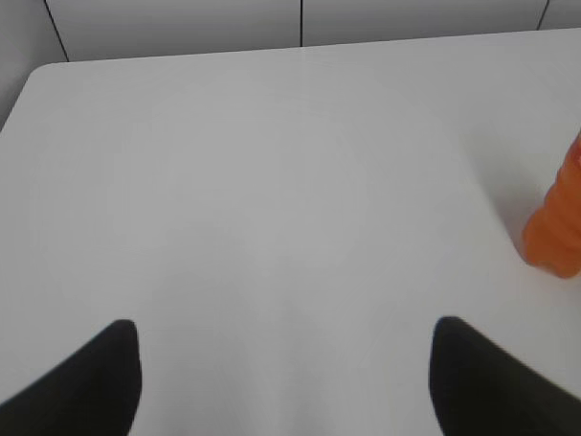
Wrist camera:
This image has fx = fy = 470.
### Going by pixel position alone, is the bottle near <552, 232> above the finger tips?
yes

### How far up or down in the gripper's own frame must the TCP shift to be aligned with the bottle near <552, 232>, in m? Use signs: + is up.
-0.083

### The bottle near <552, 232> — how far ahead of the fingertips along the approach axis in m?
0.274

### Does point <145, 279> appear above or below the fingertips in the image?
above

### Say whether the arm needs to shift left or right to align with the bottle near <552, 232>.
right

